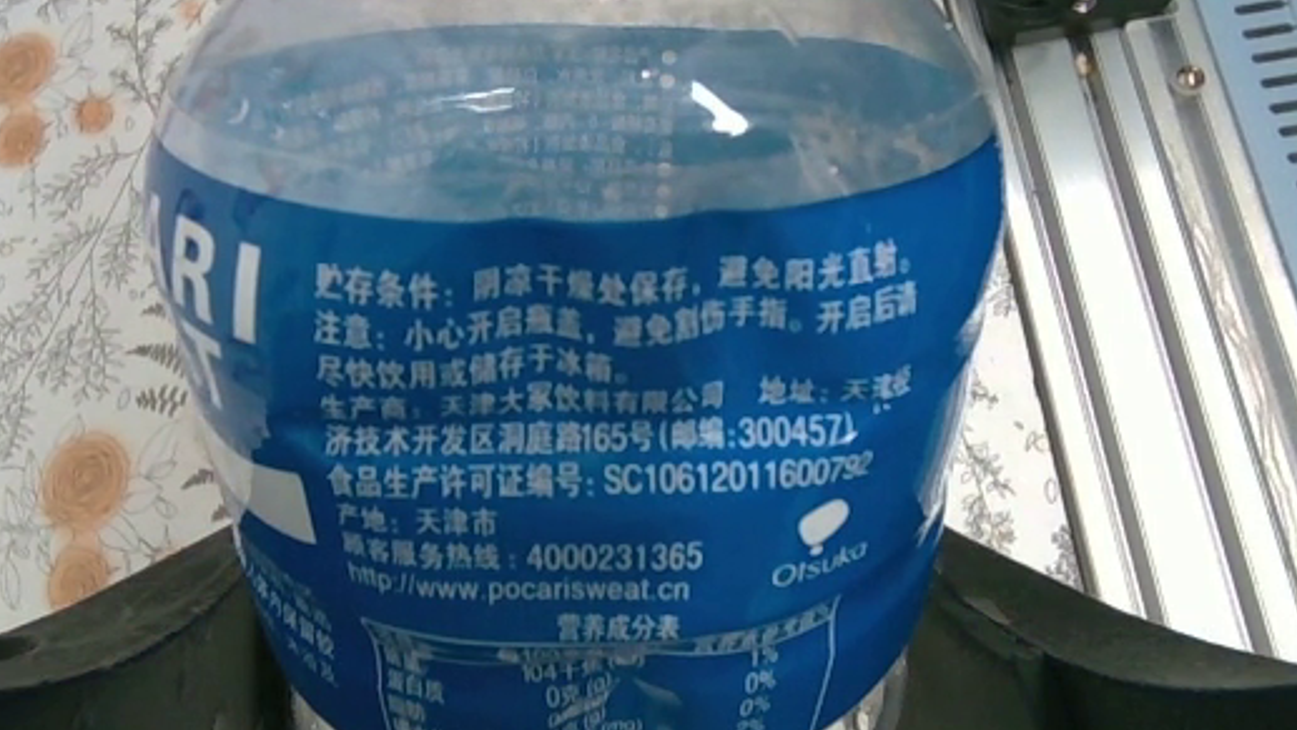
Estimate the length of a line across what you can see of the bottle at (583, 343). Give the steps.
Actual span ≈ 5.1 cm
Endpoints: (181, 343), (972, 343)
Span in the image = 972 - 181 = 791 px
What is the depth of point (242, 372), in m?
0.058
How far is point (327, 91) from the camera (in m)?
0.061
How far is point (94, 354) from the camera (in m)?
0.417
